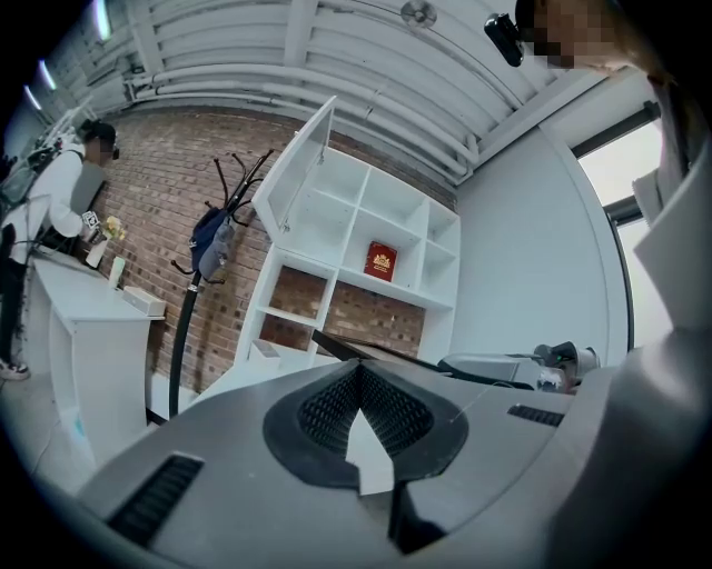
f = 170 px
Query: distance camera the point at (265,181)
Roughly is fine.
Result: 39 centimeters
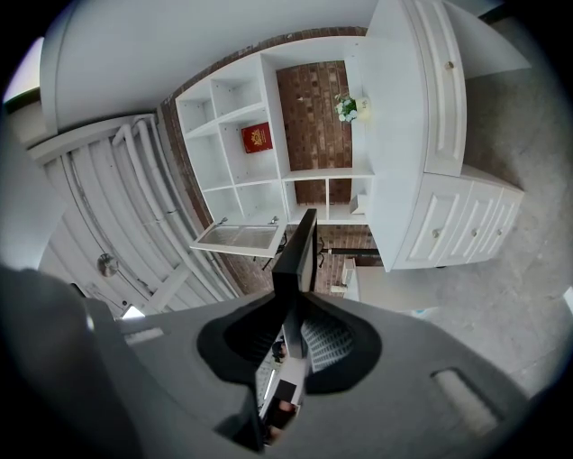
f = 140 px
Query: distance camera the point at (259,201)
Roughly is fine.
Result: 118 centimeters
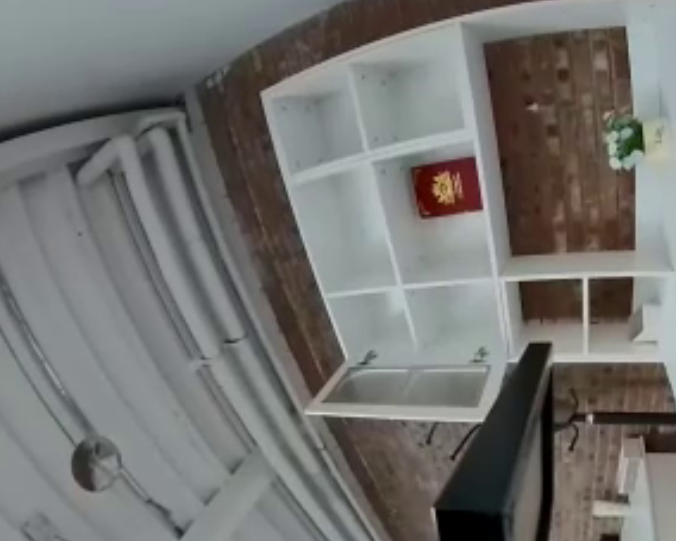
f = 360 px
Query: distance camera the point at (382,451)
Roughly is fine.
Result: 214 centimeters
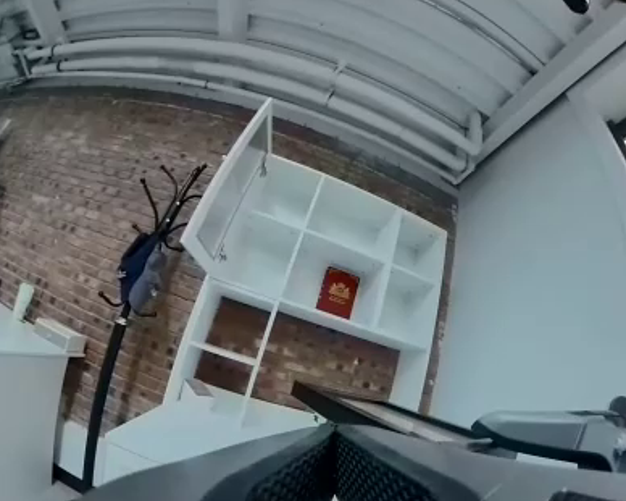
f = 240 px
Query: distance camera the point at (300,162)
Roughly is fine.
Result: 170 centimeters
